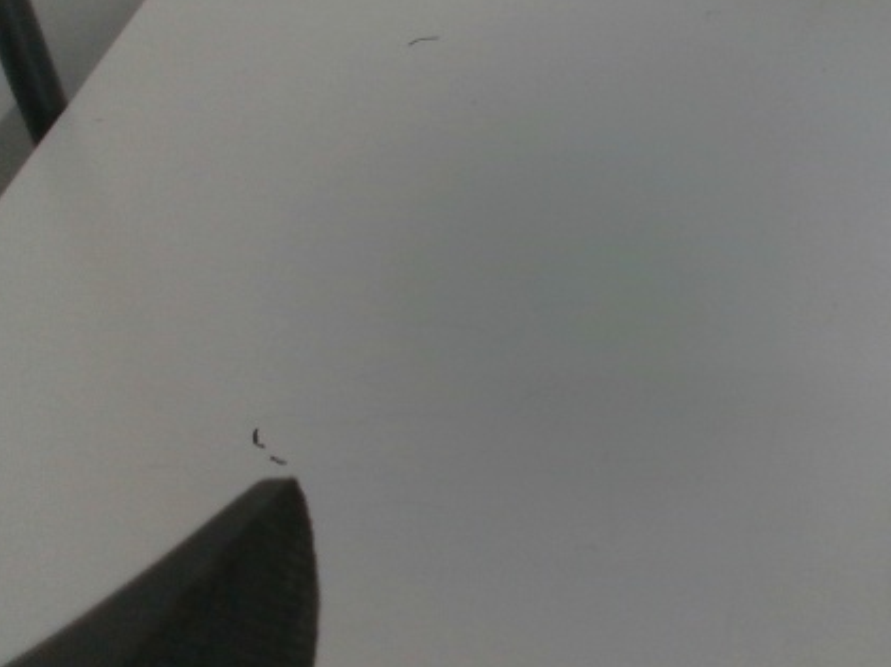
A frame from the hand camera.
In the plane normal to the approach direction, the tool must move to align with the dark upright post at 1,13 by 22.8 centimetres to the left and 3.9 centimetres up.
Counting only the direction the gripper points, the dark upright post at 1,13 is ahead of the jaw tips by 28.5 centimetres.
